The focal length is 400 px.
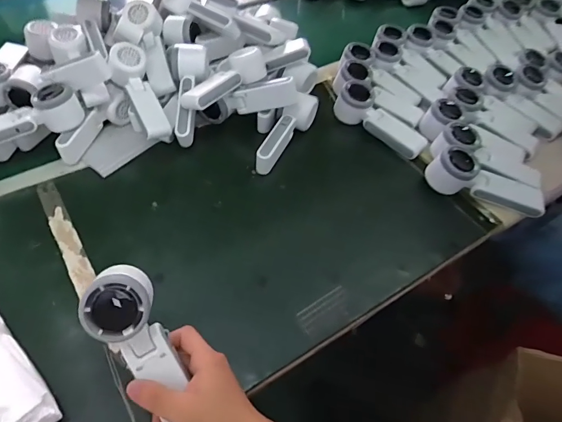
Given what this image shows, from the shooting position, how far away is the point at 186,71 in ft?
2.057

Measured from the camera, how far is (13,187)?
56.0 cm

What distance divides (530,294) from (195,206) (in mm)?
695

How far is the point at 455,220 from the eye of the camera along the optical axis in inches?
23.30

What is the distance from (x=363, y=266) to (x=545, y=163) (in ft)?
1.303

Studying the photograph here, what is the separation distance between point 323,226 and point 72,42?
1.658 ft

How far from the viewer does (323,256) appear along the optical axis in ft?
1.829

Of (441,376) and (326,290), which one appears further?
(441,376)

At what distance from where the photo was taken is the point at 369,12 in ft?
3.396

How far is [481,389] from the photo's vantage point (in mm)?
650

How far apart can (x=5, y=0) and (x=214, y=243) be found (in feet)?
3.146

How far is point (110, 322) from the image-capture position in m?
0.332

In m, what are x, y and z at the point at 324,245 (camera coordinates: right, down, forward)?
(0.061, 0.048, 0.566)

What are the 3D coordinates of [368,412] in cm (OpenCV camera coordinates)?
(23.7, 55.2, 111.2)

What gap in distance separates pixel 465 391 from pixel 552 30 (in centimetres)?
76.8

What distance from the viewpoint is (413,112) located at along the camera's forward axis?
2.456 ft

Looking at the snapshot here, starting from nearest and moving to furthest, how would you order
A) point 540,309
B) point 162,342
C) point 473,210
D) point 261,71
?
point 162,342, point 473,210, point 261,71, point 540,309

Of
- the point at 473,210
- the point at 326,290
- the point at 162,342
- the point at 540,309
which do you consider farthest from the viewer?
the point at 540,309

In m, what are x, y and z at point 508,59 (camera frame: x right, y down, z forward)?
(0.441, -0.296, 0.813)

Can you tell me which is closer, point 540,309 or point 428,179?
point 428,179

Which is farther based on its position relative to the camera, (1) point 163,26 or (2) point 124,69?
(1) point 163,26

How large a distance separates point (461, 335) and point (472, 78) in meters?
0.644

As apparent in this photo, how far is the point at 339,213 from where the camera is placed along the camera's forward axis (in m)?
0.582
